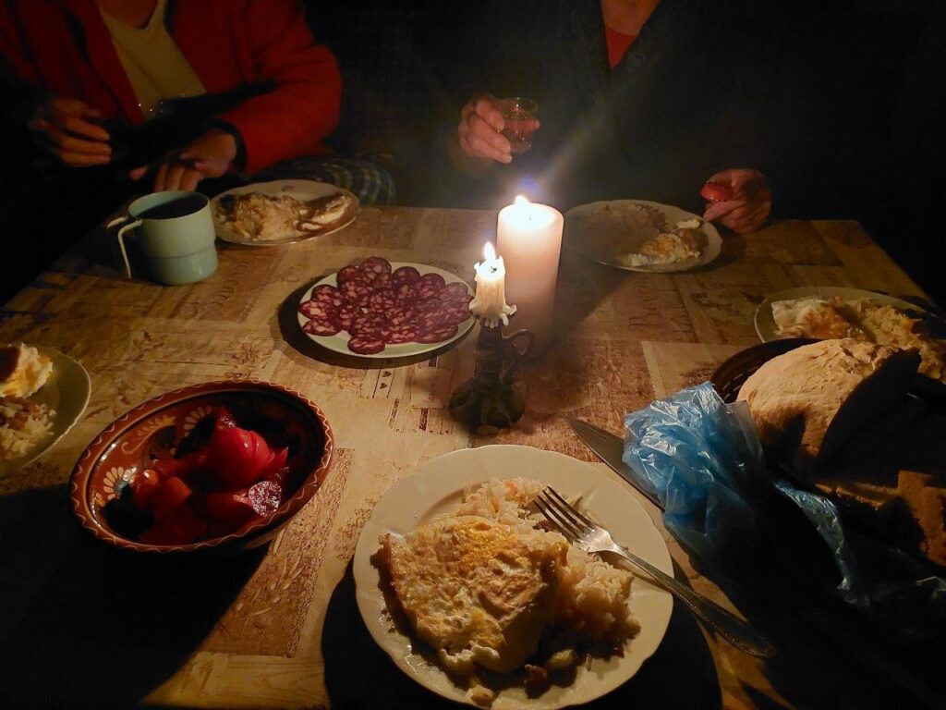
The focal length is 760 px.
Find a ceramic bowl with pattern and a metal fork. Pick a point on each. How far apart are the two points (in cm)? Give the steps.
Ceramic bowl with pattern: pixel (196, 422), depth ≈ 60.8 cm
Metal fork: pixel (682, 593), depth ≈ 51.1 cm
Difference across the image ≈ 37.8 cm
Depth difference = 60.8 - 51.1 = 9.7 cm
Distance = √(difference across the image² + depth difference²) = √(37.8² + 9.7²) = 39.0 cm
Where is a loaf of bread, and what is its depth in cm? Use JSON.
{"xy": [825, 397], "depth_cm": 56.5}
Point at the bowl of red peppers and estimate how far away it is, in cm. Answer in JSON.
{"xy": [202, 468], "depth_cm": 56.6}
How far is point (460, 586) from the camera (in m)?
0.503
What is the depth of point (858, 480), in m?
0.548
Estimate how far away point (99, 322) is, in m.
0.821
